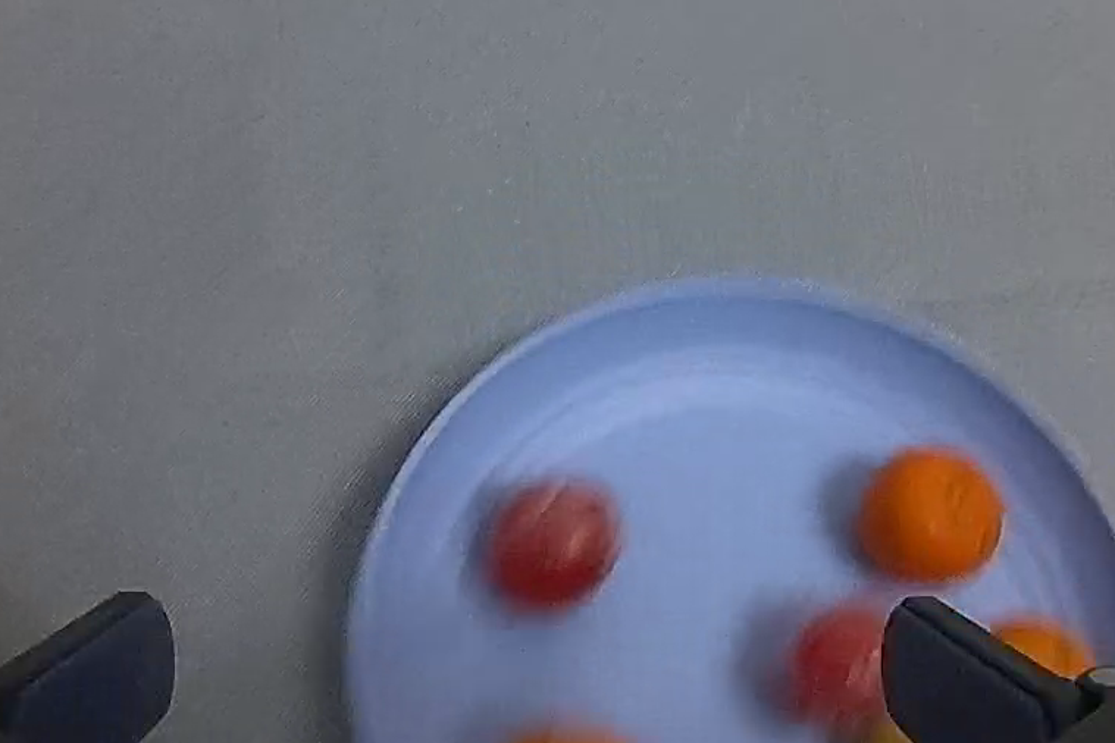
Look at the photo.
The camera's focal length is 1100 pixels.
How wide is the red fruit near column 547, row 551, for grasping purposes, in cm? 3.0 cm
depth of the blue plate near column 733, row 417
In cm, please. 28.5 cm
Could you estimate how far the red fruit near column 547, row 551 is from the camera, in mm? 249 mm
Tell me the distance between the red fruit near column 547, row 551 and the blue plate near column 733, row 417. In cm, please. 6.8 cm
